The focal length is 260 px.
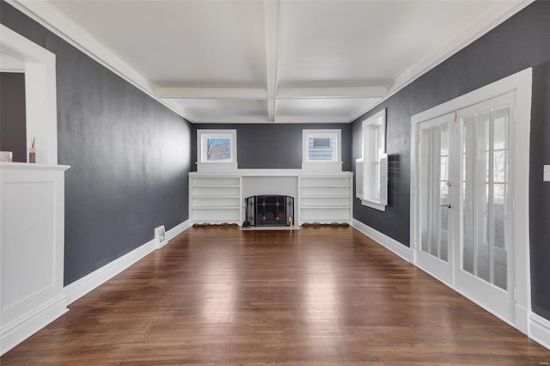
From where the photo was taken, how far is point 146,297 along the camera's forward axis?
9.04 feet

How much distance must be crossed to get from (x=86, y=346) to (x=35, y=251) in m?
0.88

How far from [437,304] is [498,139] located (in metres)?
1.65

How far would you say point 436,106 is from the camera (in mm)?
3213

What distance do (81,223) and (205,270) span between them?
1548mm

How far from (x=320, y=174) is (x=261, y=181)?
1.52 meters

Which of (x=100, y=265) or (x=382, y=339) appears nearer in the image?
(x=382, y=339)

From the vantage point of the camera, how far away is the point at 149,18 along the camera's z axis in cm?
254

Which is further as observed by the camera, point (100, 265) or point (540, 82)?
point (100, 265)

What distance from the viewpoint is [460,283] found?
2.87m

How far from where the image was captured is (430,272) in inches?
133

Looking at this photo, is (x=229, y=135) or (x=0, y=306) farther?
(x=229, y=135)

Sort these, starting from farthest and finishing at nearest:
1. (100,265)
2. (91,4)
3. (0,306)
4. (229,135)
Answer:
1. (229,135)
2. (100,265)
3. (91,4)
4. (0,306)

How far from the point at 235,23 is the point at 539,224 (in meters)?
3.11

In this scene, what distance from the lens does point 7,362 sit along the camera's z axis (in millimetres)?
1779

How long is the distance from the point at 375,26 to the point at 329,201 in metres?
4.71

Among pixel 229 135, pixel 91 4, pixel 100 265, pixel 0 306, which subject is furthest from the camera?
pixel 229 135

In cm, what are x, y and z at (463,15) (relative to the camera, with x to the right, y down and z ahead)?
(176, -157, 247)

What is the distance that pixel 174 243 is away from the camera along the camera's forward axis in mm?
4992

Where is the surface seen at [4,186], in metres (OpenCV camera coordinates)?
(-1.94, 0.02, 1.90)

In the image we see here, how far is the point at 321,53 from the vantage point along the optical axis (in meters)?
3.25

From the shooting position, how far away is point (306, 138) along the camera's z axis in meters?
6.88

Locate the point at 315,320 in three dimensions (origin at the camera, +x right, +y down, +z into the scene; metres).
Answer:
(0.36, 1.20, 2.31)
